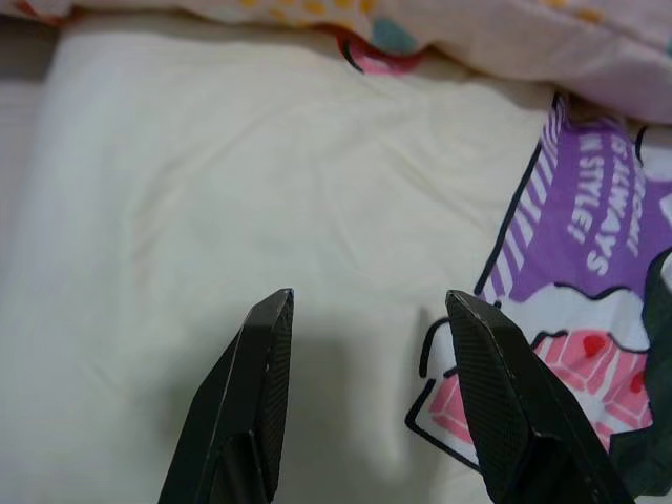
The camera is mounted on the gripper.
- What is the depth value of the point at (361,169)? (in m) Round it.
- The depth is 0.16 m.
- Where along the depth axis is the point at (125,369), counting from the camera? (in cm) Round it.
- It's roughly 13 cm from the lens.
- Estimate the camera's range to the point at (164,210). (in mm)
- Close to 146 mm.
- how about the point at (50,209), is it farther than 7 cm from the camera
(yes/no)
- Yes
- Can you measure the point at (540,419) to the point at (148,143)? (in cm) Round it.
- They're about 15 cm apart.
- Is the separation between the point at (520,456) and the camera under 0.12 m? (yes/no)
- Yes
